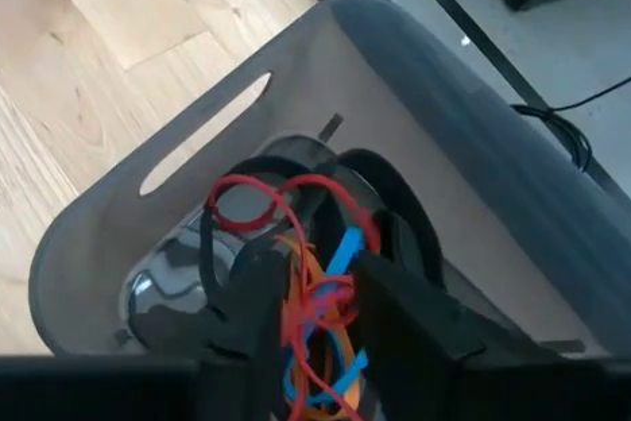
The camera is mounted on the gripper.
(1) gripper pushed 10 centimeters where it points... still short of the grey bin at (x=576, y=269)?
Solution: no
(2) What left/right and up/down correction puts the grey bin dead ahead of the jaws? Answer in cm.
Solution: To face the grey bin head-on, the hand should translate 11.5 centimeters to the right and 3.7 centimeters down.
